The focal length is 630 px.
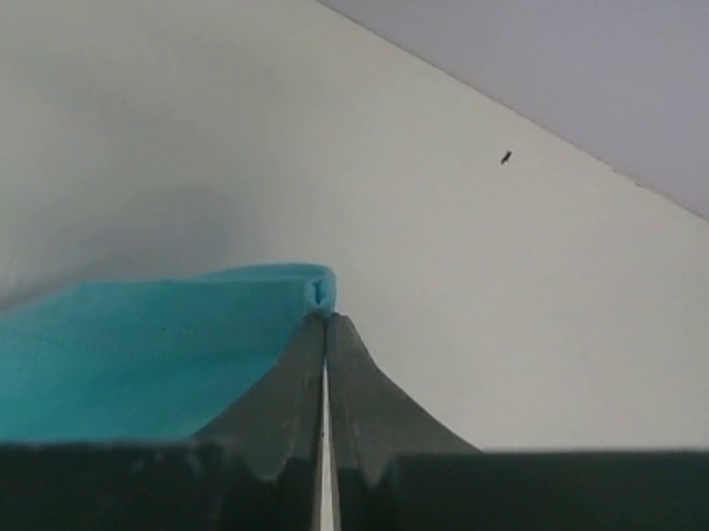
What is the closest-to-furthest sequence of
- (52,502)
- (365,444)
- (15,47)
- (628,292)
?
(52,502) < (365,444) < (15,47) < (628,292)

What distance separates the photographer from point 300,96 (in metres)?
0.245

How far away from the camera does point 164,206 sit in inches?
8.89

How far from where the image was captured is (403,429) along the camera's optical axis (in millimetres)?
80

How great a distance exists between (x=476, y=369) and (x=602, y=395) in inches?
2.87

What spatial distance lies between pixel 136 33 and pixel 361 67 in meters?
0.088

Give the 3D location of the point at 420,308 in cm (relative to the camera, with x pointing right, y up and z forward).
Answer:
(2.7, -1.7, 26.0)

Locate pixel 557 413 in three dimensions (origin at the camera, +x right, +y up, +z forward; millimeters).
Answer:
(92, -67, 288)

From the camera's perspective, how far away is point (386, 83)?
0.258m

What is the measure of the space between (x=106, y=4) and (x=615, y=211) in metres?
0.241

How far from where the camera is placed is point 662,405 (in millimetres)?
314

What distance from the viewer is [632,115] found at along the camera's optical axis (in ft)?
0.834

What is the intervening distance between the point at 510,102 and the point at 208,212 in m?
0.140

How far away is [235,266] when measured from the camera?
0.765ft

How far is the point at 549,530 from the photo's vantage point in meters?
0.029

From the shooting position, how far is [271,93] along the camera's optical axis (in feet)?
0.791

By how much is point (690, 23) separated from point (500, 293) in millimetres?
126

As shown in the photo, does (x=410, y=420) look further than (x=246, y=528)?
Yes

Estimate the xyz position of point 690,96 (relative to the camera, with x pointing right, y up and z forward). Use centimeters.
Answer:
(12.2, 6.2, 22.8)

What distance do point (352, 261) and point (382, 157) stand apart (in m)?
0.045

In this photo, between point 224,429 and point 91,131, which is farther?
point 91,131

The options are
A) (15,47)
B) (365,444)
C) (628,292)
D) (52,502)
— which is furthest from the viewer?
(628,292)

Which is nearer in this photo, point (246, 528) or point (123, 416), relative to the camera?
point (246, 528)
